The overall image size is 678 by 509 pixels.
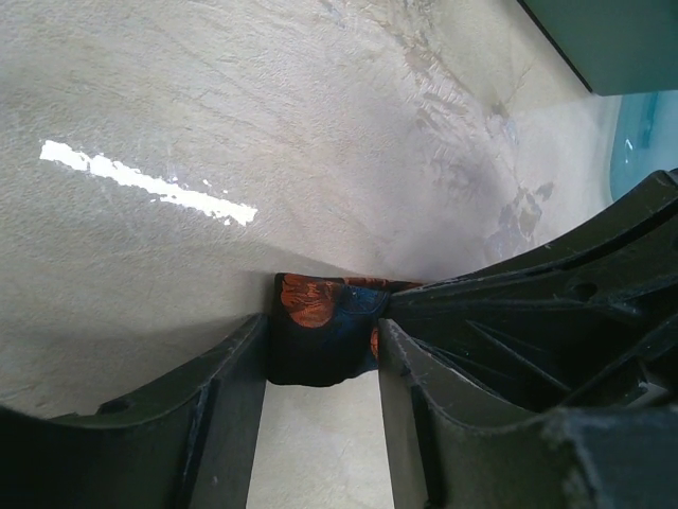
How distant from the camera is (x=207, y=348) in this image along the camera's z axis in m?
0.139

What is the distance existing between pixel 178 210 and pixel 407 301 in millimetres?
98

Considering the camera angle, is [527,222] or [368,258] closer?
[368,258]

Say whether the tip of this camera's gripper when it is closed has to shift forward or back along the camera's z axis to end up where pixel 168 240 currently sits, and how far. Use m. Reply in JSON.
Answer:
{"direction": "back", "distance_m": 0.022}

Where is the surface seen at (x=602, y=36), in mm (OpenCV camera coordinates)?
(173, -149, 276)

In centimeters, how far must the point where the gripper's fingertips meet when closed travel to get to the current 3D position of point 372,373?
6.5

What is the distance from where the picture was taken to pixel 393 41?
0.185 meters

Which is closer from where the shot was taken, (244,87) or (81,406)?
(81,406)

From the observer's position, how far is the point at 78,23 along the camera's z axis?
10.4cm

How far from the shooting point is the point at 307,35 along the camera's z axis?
15.3cm

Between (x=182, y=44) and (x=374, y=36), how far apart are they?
8.8 cm

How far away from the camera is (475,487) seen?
0.178 feet

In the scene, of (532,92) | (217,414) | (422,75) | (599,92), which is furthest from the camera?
(599,92)

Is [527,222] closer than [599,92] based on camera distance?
Yes

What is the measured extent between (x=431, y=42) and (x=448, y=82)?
22 millimetres

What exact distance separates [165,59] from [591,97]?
38.6cm

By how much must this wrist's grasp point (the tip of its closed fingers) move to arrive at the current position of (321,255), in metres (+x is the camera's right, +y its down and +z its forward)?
(-0.002, -0.026, 0.021)

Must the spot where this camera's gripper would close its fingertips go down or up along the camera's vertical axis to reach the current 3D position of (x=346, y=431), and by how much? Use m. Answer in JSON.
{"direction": "down", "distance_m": 0.056}

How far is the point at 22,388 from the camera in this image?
0.105 meters

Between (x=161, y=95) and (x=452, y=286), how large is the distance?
126mm

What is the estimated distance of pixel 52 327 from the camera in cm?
10.7

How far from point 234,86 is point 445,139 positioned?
12.4 cm

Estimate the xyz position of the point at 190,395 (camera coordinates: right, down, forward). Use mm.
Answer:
(-30, 26, 79)

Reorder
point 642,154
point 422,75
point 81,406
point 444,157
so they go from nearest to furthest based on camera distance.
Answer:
point 81,406 → point 422,75 → point 444,157 → point 642,154

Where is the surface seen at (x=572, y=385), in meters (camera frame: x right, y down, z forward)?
(0.088, 0.049, 0.159)

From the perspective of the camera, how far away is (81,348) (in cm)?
11.3

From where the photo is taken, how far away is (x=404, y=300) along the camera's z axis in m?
0.177
